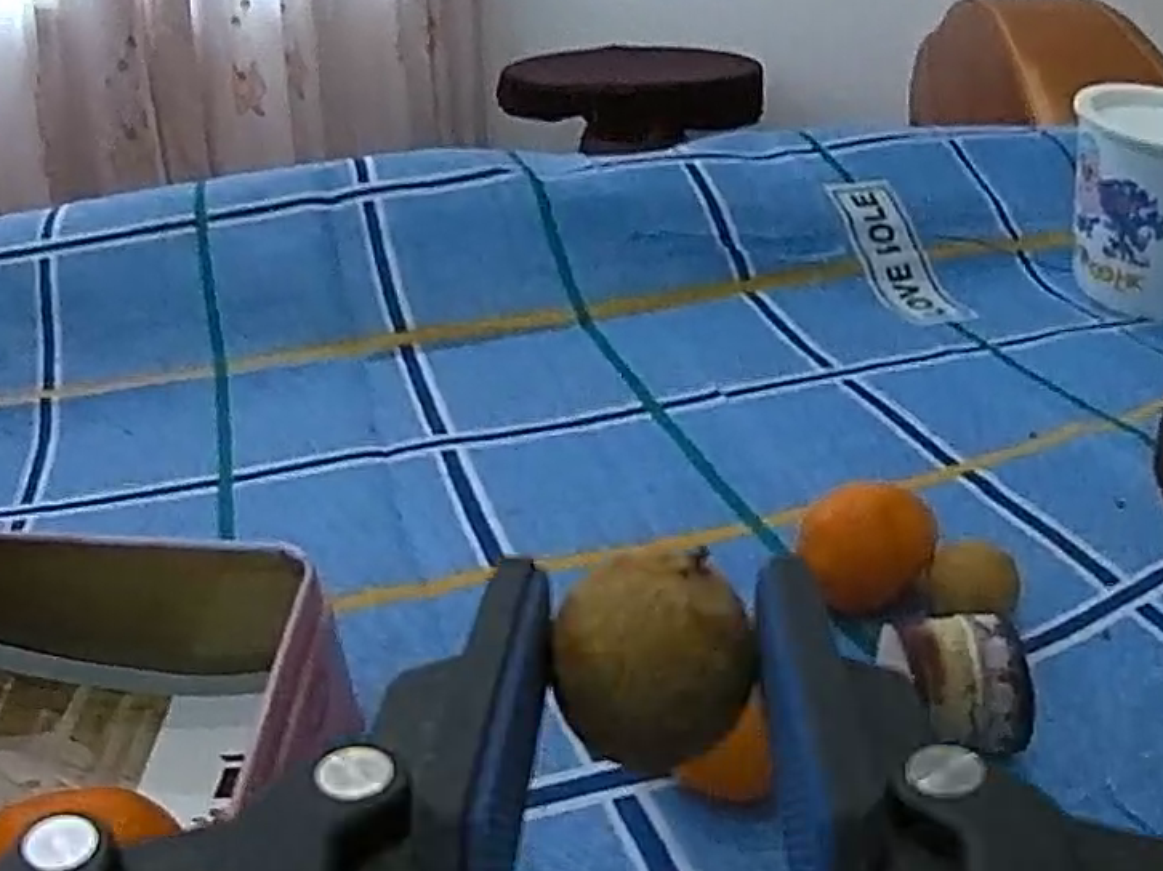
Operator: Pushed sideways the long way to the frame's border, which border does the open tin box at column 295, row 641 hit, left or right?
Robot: Right.
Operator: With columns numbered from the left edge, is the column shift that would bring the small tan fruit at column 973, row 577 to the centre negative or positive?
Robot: Negative.
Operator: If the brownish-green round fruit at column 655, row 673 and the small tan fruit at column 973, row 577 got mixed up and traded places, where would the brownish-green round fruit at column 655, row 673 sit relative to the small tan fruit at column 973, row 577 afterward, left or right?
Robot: Right.
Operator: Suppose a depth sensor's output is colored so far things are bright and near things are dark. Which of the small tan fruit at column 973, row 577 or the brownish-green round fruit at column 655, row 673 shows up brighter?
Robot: The small tan fruit.
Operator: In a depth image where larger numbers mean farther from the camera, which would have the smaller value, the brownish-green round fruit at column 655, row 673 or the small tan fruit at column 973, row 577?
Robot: The brownish-green round fruit.
